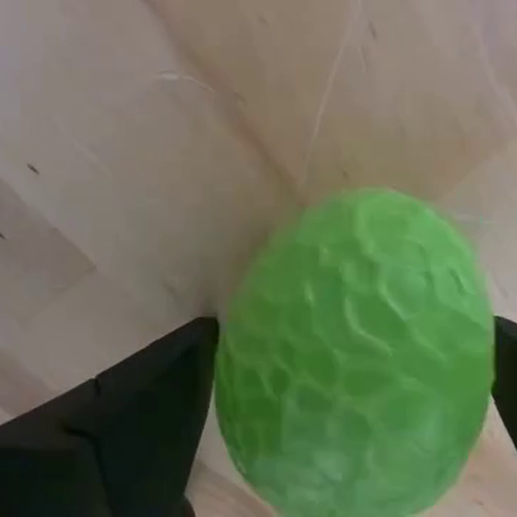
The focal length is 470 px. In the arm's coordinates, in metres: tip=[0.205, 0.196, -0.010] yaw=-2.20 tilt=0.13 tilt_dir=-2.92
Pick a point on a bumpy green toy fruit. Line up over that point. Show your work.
Bumpy green toy fruit: pixel (356, 355)
Going straight down, the gripper lands at: (361, 337)
Gap right in the image ≈ -0.006 m
Gap up in the image ≈ 0.015 m (measured in the arm's xy plane; from this camera angle, the point appears below the landing spot)
Image right, in the arm's axes = (cos(yaw), sin(yaw)) = (cos(-2.20), sin(-2.20)) = (-0.589, -0.808)
Image up, in the arm's axes = (-sin(yaw), cos(yaw)) = (0.808, -0.589)
Move = gap right · image right + gap up · image up = -0.006 · (-0.589, -0.808) + 0.015 · (0.808, -0.589) = (0.016, -0.004) m
Target = tip + move = (0.205, 0.196) + (0.016, -0.004) = (0.221, 0.192) m
Distance to move = √(0.016² + (-0.004)²) = 0.016 m
Lined up to begin with (within 0.02 m)? 0.016 < 0.02, so yes
